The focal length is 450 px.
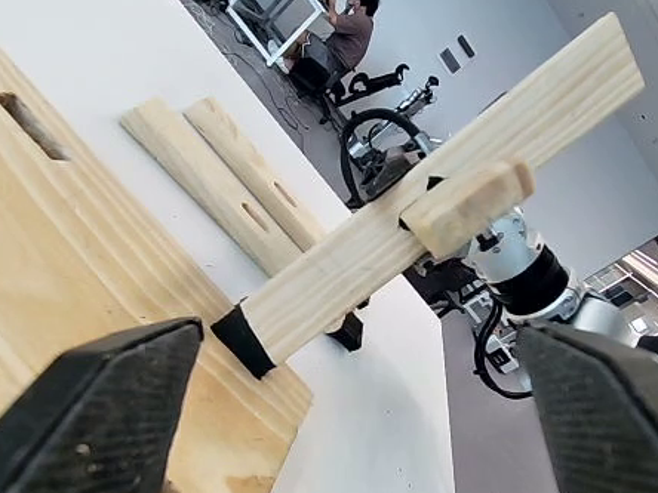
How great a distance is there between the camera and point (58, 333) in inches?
6.38

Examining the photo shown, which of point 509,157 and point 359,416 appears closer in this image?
point 509,157

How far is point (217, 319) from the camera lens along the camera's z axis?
24.8 cm

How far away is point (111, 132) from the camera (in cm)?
31.2

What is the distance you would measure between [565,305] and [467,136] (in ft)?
0.679

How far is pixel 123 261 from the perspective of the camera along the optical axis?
0.213 m

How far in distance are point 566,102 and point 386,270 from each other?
12.1 centimetres

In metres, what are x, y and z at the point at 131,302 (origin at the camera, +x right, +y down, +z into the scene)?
(-0.087, 0.025, 0.200)

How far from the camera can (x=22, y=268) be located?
0.168 metres

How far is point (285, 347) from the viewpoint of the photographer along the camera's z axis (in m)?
0.243

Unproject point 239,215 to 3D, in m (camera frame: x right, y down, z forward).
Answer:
(-0.068, -0.023, 0.348)

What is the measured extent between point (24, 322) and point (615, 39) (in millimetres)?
278

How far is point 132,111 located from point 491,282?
0.977ft

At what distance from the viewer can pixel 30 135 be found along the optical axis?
8.73 inches

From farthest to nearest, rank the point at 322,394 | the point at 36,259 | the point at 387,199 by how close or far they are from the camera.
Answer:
the point at 322,394
the point at 387,199
the point at 36,259

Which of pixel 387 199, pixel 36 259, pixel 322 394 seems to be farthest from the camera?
pixel 322 394

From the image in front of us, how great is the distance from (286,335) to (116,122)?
7.75 inches

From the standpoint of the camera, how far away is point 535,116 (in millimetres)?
225

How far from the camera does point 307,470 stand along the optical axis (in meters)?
0.251

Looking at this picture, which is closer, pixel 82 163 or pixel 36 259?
pixel 36 259

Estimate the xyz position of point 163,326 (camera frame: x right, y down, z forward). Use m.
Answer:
(-0.031, 0.015, 0.085)

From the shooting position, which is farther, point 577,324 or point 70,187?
point 577,324

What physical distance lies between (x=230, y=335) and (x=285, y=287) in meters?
0.039
